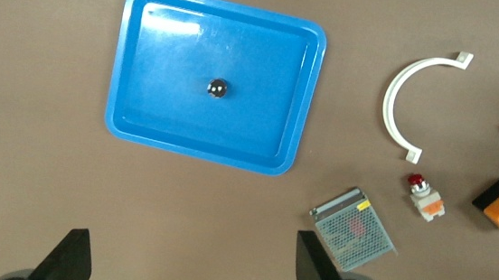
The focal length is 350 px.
**If I'm looking through this camera, how far away is the capacitor?
Options: 56.7 cm | 36.3 cm**
56.7 cm

**What distance separates the tray from the camera?
Options: 101.1 cm | 62.4 cm | 163.8 cm**
62.4 cm

**Can I get the width of the tray?
Options: 59.6 cm | 105.2 cm | 33.7 cm**
33.7 cm

